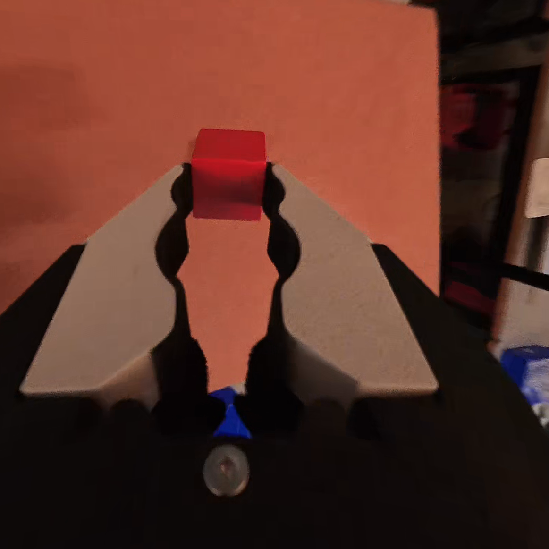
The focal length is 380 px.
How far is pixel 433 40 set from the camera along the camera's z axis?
0.290 m

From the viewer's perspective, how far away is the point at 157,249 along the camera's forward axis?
0.091 meters

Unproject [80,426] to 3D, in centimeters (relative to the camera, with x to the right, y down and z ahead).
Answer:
(-3.1, 2.3, 6.1)

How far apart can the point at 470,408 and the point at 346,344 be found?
2.0 cm

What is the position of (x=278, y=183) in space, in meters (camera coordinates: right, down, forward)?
(0.001, -0.030, 0.117)

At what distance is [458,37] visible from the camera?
1.914m

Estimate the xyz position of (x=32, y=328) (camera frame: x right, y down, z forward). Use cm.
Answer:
(-4.7, 1.0, 7.1)

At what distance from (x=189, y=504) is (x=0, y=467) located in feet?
0.092

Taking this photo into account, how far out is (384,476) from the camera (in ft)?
0.184

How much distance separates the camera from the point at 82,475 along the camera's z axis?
0.171 ft

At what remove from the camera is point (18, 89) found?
15.5 centimetres

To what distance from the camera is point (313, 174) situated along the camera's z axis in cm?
26.1

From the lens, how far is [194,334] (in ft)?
0.787

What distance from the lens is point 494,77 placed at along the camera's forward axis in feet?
6.055

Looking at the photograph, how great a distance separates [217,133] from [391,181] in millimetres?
199
